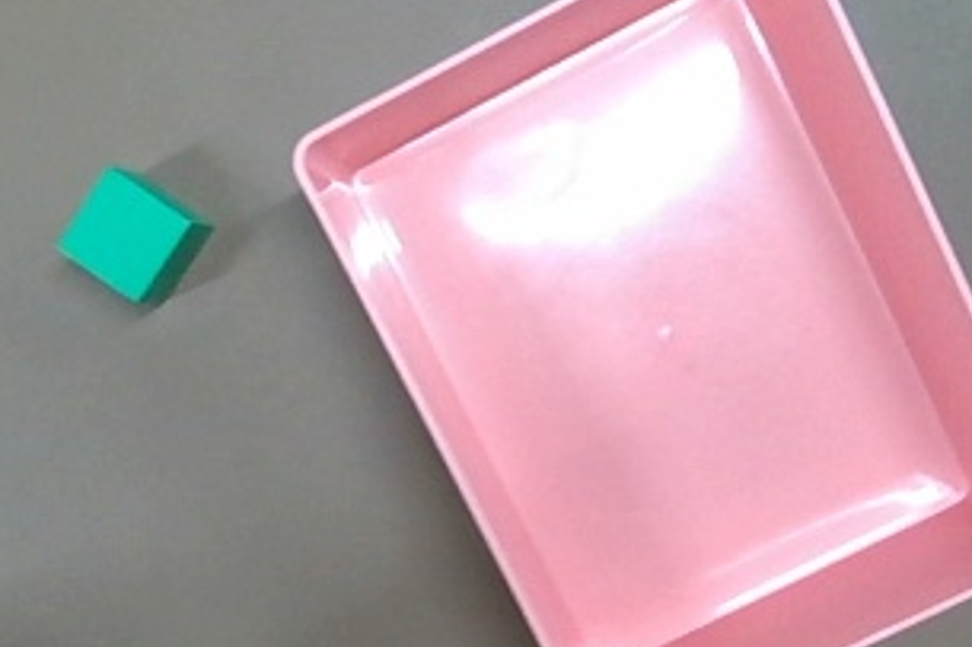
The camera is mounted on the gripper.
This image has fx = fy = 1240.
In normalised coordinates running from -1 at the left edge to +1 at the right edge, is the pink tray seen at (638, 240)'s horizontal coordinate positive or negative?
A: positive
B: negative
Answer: A
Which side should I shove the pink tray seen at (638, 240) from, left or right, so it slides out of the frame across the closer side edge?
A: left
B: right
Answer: A
